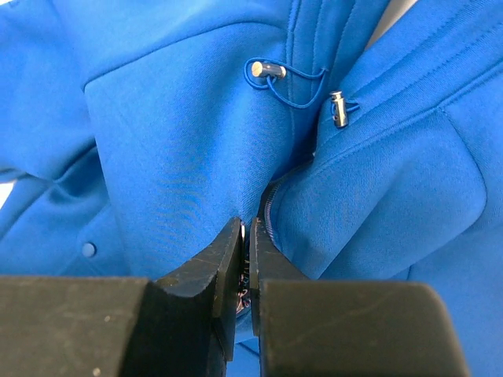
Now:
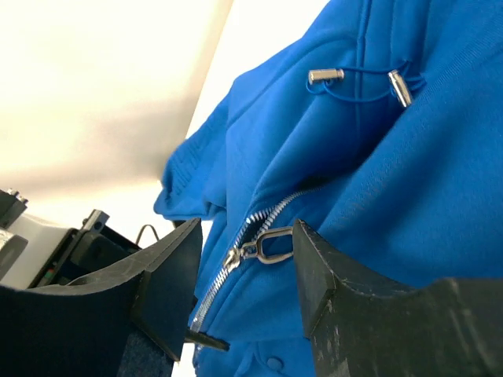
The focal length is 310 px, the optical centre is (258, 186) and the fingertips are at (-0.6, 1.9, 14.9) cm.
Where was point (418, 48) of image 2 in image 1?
[332, 59]
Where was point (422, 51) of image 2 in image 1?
[333, 62]
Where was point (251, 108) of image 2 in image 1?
[138, 65]
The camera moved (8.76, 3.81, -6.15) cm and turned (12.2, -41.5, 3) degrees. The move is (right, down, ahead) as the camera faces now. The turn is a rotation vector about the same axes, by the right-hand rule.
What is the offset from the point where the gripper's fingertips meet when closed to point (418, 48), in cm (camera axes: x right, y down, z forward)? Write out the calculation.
Match in image 1: (332, 59)
Lens distortion: small
Without the rotation = (332, 59) rotated by (-12.2, 41.5, -3) degrees = (659, 67)
Disparity in x = 659 - 418 = 241 px
Pixels from centre = 659 - 258 = 401 px
Depth = (focal length * move right - pixels from centre * move ahead) / disparity = (310 * 8.76 - 401 * (-6.15)) / 241 = (2715.6 - (-2466.15)) / 241 = 5181.75 / 241 = 21.5 cm
Right of the camera ≈ 11.3 cm
Down from the camera ≈ -9.7 cm
From the fingertips = (right, down, depth) - fingertips = (11.3, -9.7, 21.5) - (-0.6, 1.9, 14.9) = (11.9, -11.6, 6.6) cm
Would closing now pinch that exact spot? no
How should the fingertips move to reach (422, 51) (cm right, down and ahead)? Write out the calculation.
Match in image 1: (333, 62)
Lens distortion: small
Without the rotation = (333, 62) rotated by (-12.2, 41.5, -3) degrees = (662, 70)
Disparity in x = 662 - 422 = 240 px
Pixels from centre = 662 - 258 = 404 px
Depth = (focal length * move right - pixels from centre * move ahead) / disparity = (310 * 8.76 - 404 * (-6.15)) / 240 = (2715.6 - (-2484.6)) / 240 = 5200.2 / 240 = 21.7 cm
Right of the camera ≈ 11.7 cm
Down from the camera ≈ -9.6 cm
From the fingertips = (right, down, depth) - fingertips = (11.7, -9.6, 21.7) - (-0.6, 1.9, 14.9) = (12.3, -11.5, 6.8) cm
Would closing now pinch that exact spot? no
